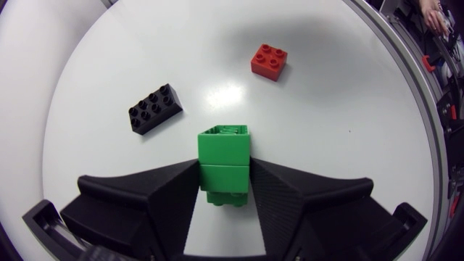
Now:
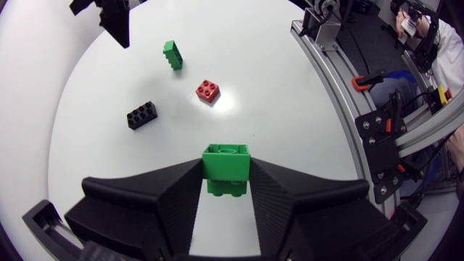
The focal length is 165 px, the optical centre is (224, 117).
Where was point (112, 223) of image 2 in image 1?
on the gripper
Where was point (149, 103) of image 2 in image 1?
[166, 87]
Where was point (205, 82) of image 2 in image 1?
[265, 47]
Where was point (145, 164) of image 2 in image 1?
hidden
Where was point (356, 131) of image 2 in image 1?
[437, 119]
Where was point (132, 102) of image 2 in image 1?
[137, 90]
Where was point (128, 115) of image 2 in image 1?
[131, 111]
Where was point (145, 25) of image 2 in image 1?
out of view
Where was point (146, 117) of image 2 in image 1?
[163, 112]
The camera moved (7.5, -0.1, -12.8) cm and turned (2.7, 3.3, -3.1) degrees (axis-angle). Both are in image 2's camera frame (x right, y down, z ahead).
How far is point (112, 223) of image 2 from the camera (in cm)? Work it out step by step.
In image 1: it moves with the camera, so can't triangulate
Depth ≈ 2.9 cm
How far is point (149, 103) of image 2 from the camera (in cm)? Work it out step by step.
In image 1: (166, 87)
Lens distortion: too large to triangulate
Depth ≈ 30.4 cm
